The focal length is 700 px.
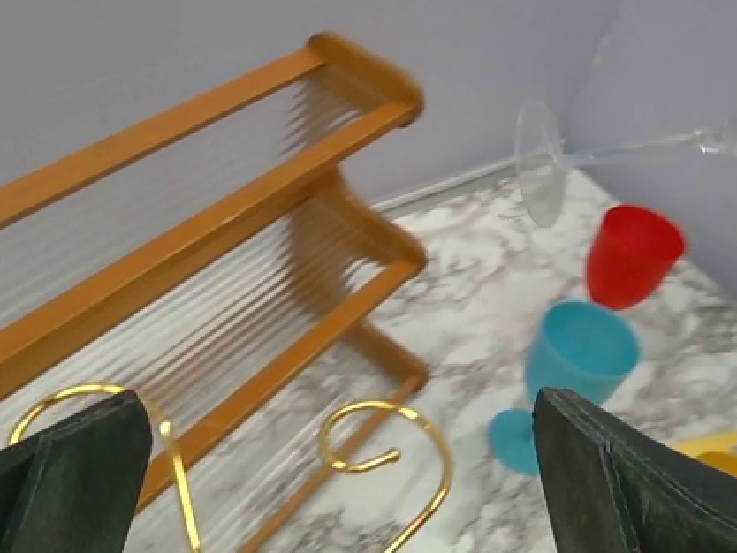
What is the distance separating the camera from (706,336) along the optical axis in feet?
2.697

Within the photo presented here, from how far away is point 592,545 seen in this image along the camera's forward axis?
109 millimetres

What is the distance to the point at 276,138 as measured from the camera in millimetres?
542

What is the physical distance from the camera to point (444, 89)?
830 millimetres

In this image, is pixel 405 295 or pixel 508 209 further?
pixel 508 209

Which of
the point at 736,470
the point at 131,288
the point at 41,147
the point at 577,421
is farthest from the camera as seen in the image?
the point at 41,147

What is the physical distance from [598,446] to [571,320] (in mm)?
510

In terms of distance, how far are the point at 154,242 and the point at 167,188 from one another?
7.9 cm

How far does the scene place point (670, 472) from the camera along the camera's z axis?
9.3 centimetres

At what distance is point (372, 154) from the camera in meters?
0.831

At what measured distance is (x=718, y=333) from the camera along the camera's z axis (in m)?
0.828

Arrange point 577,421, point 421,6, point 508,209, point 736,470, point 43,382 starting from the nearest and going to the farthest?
point 577,421
point 736,470
point 43,382
point 421,6
point 508,209

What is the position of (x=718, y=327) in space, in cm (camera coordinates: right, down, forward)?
(42.7, 6.3, 83.5)

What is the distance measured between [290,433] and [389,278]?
183 mm

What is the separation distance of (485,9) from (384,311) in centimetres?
35.1

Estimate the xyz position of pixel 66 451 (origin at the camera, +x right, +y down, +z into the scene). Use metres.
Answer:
(-0.048, 0.028, 0.108)

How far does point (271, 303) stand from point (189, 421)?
0.147 metres

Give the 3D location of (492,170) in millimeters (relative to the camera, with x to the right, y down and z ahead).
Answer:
(173, -147, 975)

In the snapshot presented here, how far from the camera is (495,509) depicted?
2.037ft

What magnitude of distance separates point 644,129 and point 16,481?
99.1 cm

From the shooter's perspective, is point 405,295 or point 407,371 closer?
point 407,371

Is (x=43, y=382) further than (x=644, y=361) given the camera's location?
No

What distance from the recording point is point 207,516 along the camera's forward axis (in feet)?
1.879
